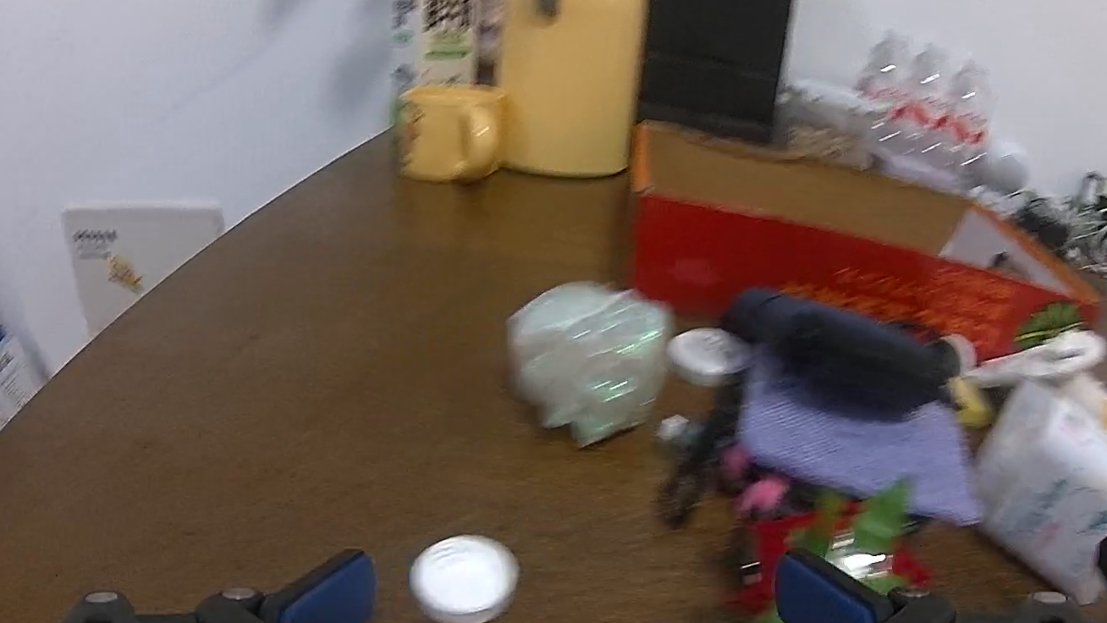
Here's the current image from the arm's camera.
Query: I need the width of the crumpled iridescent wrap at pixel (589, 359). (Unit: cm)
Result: Approximately 6.2 cm.
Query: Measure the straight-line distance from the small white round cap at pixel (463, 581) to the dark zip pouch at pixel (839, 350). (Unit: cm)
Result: They're about 15.0 cm apart.
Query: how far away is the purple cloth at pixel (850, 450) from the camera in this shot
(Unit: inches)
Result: About 8.7 in.
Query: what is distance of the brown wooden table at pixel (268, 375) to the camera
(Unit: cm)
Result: The brown wooden table at pixel (268, 375) sits about 27.8 cm away.
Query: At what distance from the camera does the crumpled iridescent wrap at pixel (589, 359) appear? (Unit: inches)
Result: 9.1 in, roughly.
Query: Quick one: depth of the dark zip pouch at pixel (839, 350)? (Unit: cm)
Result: The depth is 21.2 cm.
